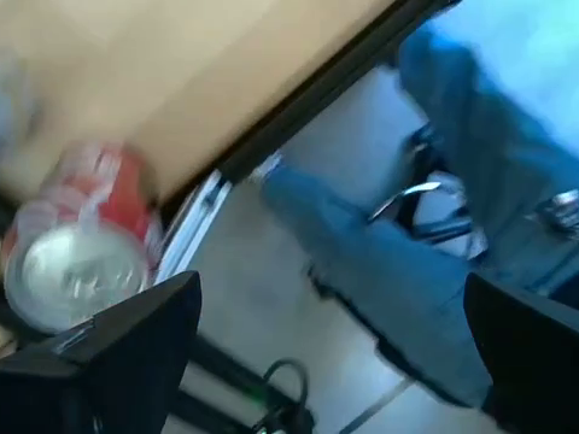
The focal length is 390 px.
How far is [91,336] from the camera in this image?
66mm

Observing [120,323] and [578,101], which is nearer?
[120,323]

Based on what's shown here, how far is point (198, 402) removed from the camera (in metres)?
0.389

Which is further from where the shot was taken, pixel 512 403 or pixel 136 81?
pixel 136 81

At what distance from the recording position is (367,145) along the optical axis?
1122 mm

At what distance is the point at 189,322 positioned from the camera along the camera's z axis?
0.097 metres

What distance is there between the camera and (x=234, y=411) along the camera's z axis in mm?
410

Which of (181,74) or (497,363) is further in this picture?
(181,74)

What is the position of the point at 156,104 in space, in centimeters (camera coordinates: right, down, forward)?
(-8.9, -7.5, 25.9)

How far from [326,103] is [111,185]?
0.551 ft

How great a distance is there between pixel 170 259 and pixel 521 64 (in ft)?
3.849

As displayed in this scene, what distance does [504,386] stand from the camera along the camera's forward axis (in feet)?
0.285

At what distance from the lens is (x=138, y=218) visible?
177 millimetres

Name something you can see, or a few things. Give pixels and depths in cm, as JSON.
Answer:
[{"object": "red can", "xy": [76, 254], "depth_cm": 15.6}]

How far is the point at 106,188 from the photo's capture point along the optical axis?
180 mm

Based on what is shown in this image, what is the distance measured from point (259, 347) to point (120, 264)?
3.821 feet

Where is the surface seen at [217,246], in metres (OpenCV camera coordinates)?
(-0.197, 0.081, 1.067)

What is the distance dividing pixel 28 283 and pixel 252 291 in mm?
1022
